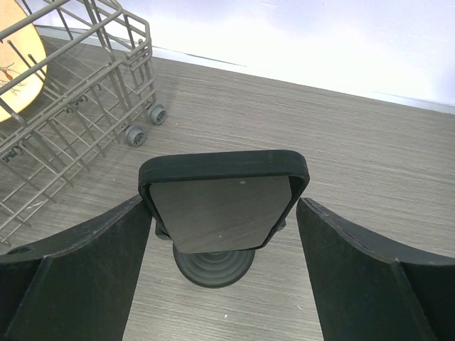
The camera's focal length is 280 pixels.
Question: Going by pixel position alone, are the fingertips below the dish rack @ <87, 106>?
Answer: Yes.

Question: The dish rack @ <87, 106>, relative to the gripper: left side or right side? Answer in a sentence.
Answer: Relative to the gripper, the dish rack @ <87, 106> is on the left.

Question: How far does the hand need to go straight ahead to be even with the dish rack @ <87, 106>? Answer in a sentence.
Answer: Along the gripper's pointing direction, the dish rack @ <87, 106> lies ahead of the fingertips by 30.2 cm.

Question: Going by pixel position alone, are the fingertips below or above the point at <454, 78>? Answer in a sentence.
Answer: The fingertips appear below the point at <454, 78> in the photo.

